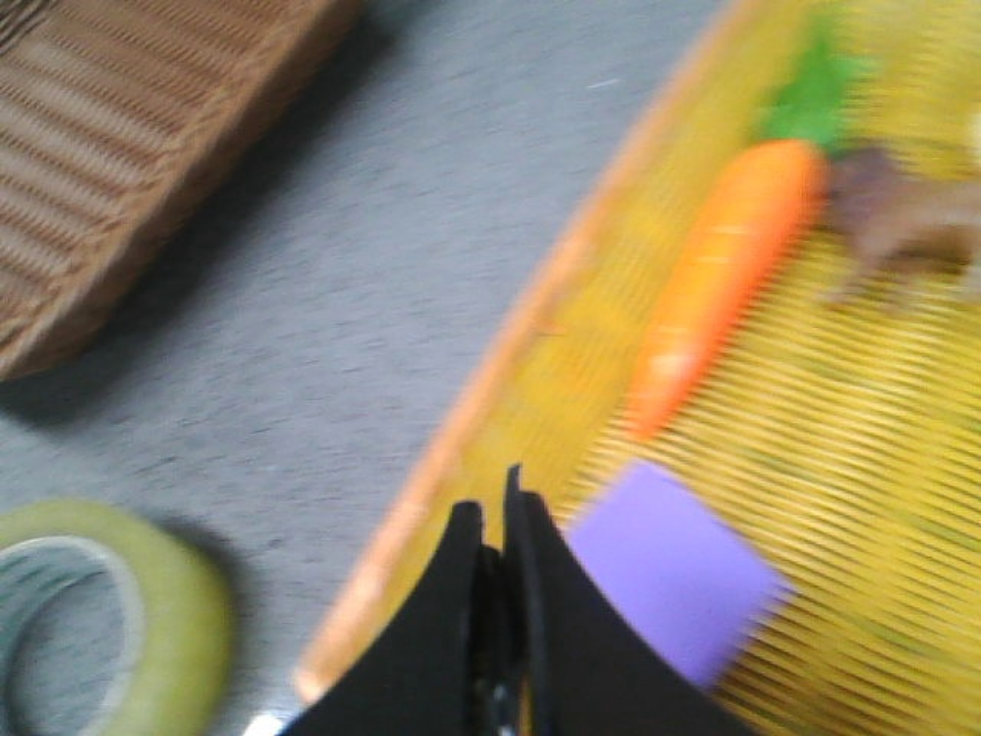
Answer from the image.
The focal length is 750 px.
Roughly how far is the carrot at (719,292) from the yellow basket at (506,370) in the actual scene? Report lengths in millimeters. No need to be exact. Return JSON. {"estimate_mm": 103}
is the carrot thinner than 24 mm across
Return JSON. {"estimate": false}
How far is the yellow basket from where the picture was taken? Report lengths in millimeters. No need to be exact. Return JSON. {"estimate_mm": 279}
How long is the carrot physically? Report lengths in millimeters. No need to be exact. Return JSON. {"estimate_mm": 174}
